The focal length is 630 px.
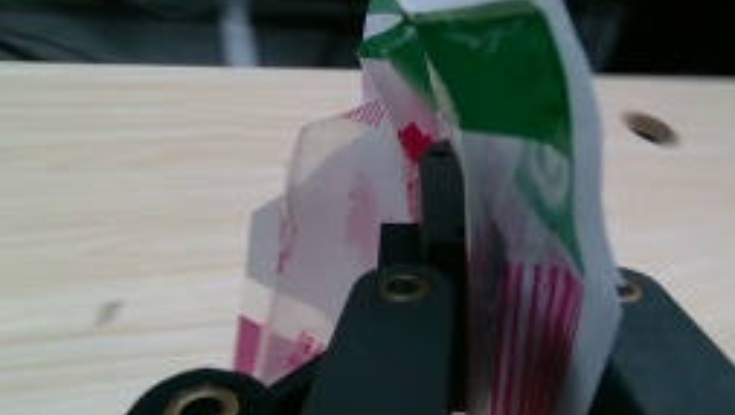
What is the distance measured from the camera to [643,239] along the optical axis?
1.392ft

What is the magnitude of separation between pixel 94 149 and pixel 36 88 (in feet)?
0.24

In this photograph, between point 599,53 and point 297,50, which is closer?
point 599,53

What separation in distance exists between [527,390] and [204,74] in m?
0.44

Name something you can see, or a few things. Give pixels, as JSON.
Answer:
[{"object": "bag", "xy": [498, 204]}]

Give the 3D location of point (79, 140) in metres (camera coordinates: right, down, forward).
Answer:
(-0.171, -0.040, 0.396)

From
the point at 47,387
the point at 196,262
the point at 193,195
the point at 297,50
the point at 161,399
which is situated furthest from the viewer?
the point at 297,50

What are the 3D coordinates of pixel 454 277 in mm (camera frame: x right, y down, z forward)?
(12, 10, 87)

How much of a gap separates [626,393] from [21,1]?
186.9 cm

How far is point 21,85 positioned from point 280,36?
4.729ft

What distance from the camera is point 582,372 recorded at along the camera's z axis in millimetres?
63

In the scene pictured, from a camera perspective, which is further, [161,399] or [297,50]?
[297,50]

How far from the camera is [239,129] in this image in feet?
1.42

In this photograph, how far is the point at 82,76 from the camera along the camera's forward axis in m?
0.44

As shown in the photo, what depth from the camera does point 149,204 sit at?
0.37 meters

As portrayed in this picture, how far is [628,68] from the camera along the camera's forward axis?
4.765ft

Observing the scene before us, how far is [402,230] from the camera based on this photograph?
0.328 ft

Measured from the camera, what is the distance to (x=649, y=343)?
0.07 meters
